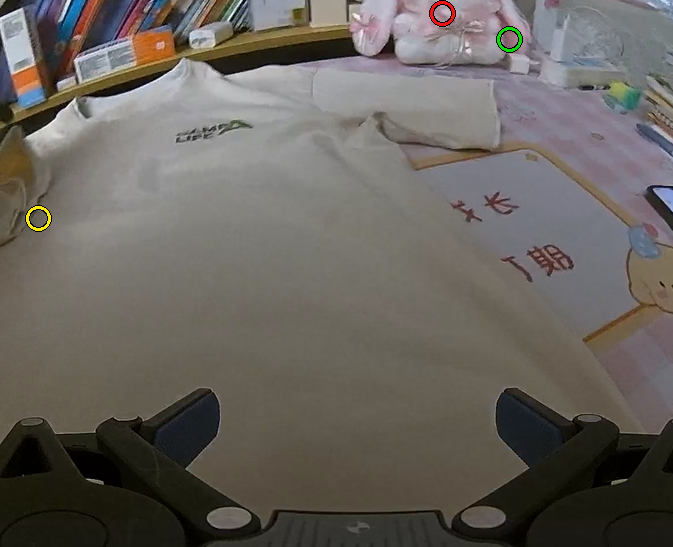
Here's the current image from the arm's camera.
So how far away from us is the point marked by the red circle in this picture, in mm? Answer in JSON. {"result_mm": 497}
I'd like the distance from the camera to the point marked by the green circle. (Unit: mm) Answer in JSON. {"result_mm": 528}
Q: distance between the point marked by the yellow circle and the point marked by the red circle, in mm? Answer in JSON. {"result_mm": 536}
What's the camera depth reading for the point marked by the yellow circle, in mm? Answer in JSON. {"result_mm": 323}
